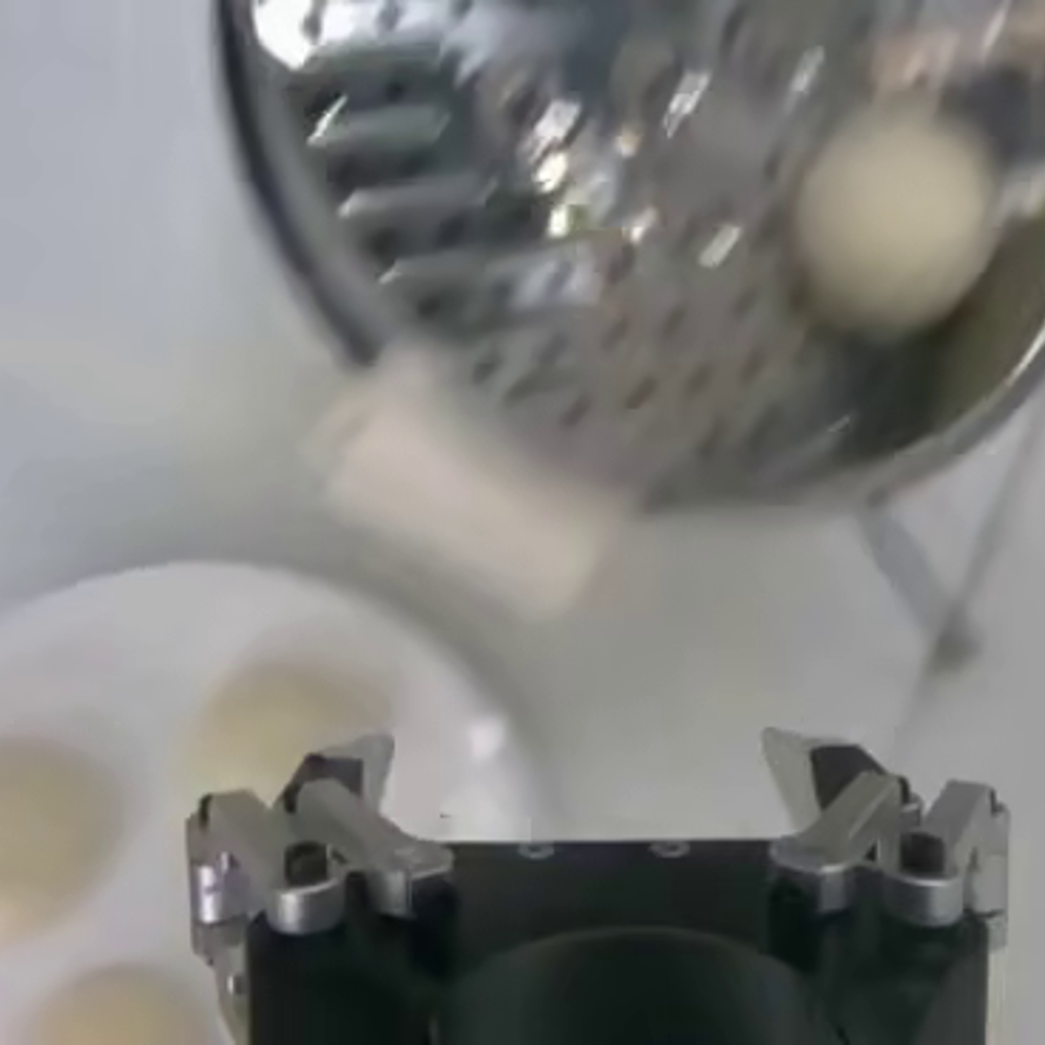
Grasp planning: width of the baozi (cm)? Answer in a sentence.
It's about 6.7 centimetres across.
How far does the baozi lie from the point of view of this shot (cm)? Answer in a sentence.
The camera is 31.6 centimetres from the baozi.
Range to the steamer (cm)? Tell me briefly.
Depth: 30.5 centimetres.
